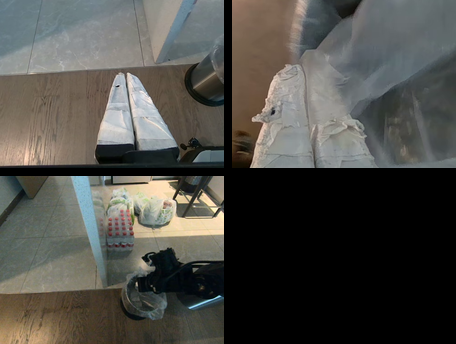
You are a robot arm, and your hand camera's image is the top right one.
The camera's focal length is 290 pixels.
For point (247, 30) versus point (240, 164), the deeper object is point (247, 30).
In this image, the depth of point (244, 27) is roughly 56.2 centimetres.
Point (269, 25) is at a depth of 55.2 centimetres.
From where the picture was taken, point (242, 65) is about 58.7 centimetres away.
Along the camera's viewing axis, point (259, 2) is 54.3 centimetres out.
